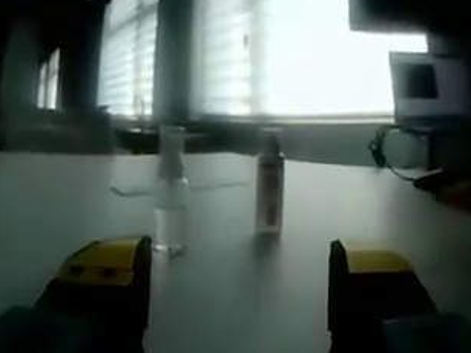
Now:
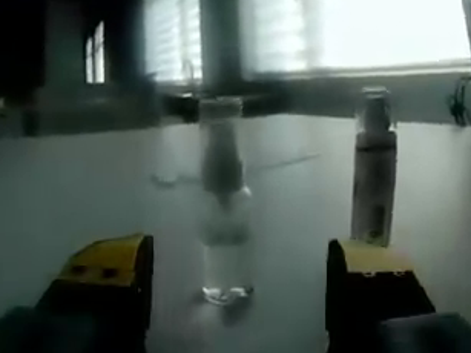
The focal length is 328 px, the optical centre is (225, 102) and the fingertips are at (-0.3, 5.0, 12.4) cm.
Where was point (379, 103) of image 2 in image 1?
[273, 140]
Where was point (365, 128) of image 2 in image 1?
[264, 152]
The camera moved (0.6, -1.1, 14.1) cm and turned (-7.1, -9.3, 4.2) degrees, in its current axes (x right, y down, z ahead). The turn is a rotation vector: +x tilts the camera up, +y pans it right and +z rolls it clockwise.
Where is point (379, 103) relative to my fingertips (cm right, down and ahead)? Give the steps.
Same point in image 1: (273, 140)
Lens distortion: too large to triangulate
Depth by eye ≈ 20.5 cm
Right of the camera ≈ 10.5 cm
Down from the camera ≈ 0.0 cm
From the fingertips = (right, down, depth) − fingertips = (10.5, 0.0, 20.5) − (-0.3, 5.0, 12.4) = (10.8, -5.0, 8.1) cm
Between the fingers? no
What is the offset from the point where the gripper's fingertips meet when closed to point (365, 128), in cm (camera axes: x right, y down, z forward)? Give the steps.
Same point in image 1: (264, 152)
Lens distortion: too large to triangulate
Depth by eye ≈ 20.8 cm
Right of the camera ≈ 9.6 cm
Down from the camera ≈ 1.7 cm
From the fingertips = (right, down, depth) − fingertips = (9.6, 1.7, 20.8) − (-0.3, 5.0, 12.4) = (9.9, -3.3, 8.4) cm
Between the fingers? no
